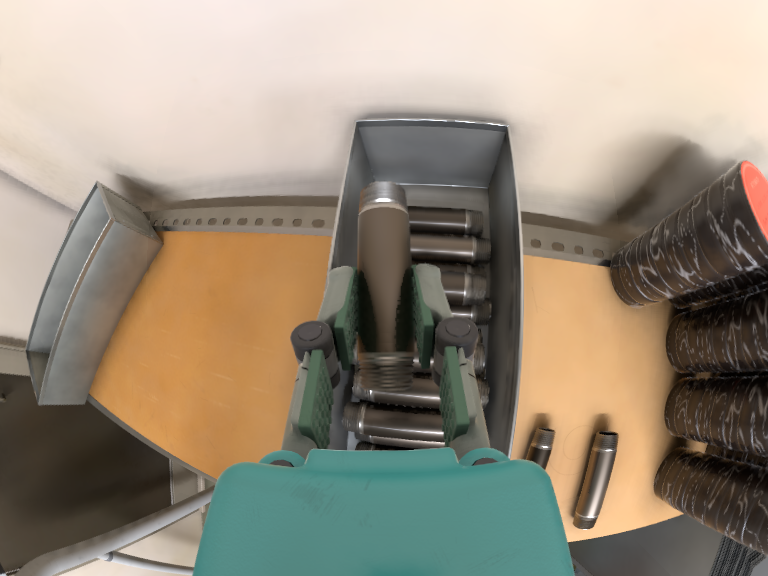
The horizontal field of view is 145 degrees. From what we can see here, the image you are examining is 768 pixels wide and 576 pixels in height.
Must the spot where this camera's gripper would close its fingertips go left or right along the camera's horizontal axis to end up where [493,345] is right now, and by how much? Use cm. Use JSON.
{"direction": "right", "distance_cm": 8.9}

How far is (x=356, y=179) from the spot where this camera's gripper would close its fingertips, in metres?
0.138

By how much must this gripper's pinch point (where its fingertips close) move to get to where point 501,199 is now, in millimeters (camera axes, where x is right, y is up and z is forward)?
(97, 81, 94)

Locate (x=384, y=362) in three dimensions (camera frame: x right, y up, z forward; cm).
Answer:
(0.0, -3.1, 12.5)

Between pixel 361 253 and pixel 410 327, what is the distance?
0.042 m

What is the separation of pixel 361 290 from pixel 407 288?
0.069 ft

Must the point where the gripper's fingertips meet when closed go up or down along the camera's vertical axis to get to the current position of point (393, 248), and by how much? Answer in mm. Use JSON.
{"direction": "up", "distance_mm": 26}

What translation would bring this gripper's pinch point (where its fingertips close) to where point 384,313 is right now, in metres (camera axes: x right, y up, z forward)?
(0.000, -0.003, -0.007)

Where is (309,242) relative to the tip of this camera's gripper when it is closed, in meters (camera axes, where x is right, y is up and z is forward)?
(-0.078, 0.055, 0.170)

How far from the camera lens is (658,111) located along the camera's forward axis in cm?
12.9

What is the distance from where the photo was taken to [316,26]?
0.136 metres

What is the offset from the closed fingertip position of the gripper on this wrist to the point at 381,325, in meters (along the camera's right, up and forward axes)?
(-0.002, -0.008, -0.008)

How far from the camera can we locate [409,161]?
26.4 centimetres

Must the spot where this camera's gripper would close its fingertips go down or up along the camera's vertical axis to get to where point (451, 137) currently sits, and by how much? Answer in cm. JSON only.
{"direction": "up", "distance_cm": 13.1}

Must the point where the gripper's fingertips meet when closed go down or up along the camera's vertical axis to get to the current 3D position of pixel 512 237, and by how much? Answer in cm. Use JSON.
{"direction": "up", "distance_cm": 4.3}

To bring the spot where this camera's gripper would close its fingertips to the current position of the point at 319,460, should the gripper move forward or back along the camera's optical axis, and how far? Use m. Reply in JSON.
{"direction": "back", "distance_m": 0.080}

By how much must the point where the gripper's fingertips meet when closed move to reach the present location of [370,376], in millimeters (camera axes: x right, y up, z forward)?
(-6, -30, -10)

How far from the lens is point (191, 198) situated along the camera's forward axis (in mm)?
409

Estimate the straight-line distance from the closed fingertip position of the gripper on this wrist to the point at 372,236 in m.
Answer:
0.032

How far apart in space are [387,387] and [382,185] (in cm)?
9.7
